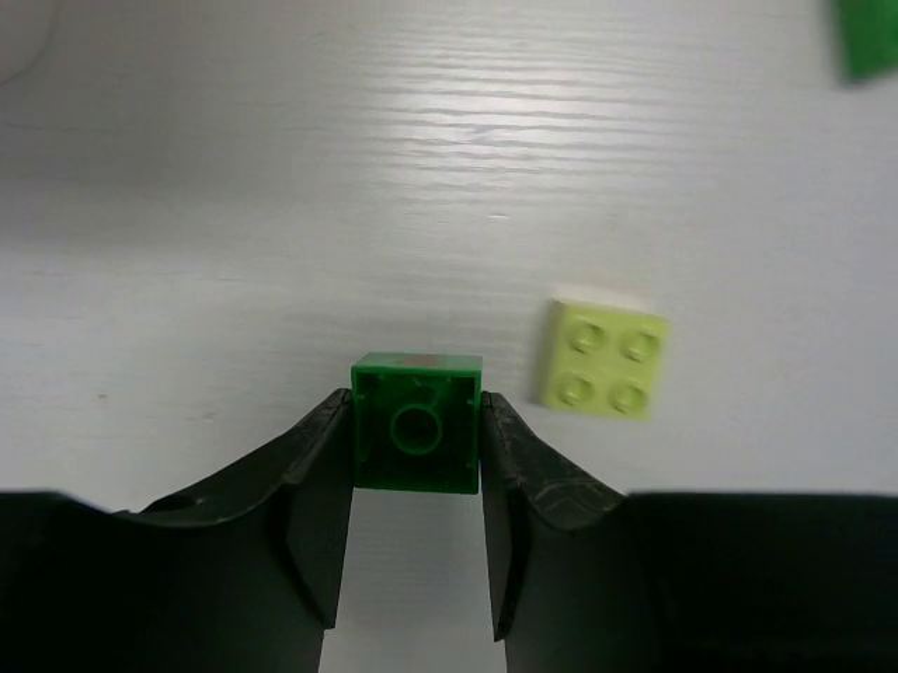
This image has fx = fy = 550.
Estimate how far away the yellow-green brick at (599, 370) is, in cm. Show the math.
Real span ≈ 3.2 cm
Opposite edges: (593, 414), (610, 308)
Span in pixels = √((610 - 593)² + (414 - 308)²) = 107 px
Distance = focal length × real span / span in pixels = 550 × 3.2 / 107 = 16.4 cm
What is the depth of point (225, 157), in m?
0.166
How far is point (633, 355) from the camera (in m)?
0.160
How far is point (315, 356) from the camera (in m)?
0.178
